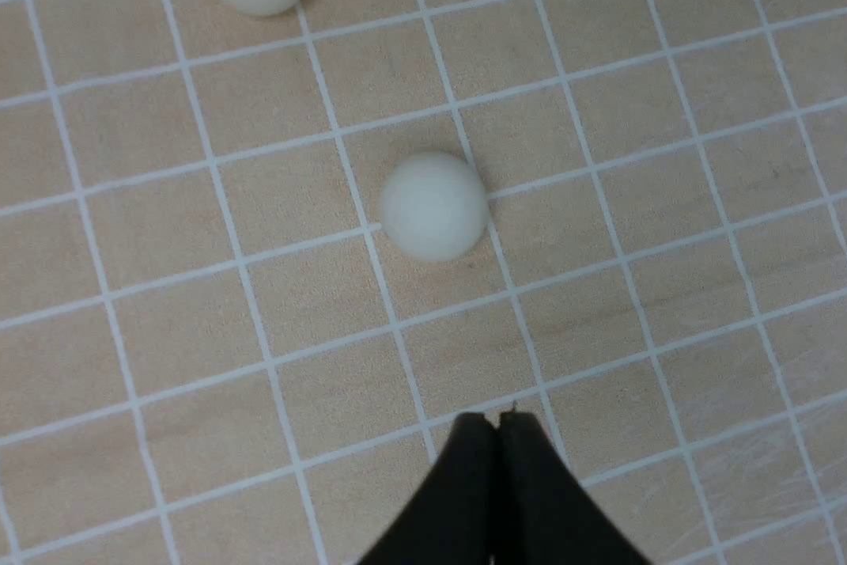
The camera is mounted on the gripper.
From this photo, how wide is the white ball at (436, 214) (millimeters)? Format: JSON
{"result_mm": 38}
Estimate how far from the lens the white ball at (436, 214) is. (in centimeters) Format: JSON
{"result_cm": 24.7}
